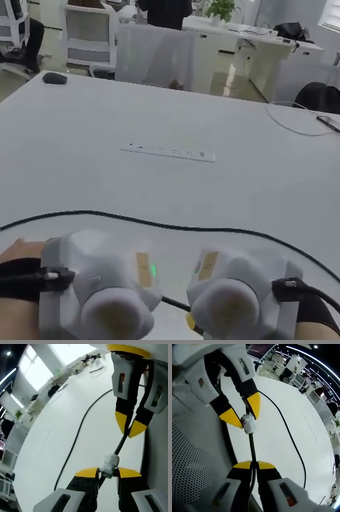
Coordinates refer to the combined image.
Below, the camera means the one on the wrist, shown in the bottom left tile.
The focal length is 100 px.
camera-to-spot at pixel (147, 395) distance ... 0.084 metres
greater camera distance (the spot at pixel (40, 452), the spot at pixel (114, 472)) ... the spot at pixel (40, 452)
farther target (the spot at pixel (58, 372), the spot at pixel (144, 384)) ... the spot at pixel (58, 372)
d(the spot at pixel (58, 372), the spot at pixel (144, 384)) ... 3.032 metres
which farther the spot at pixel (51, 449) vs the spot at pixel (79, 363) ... the spot at pixel (79, 363)
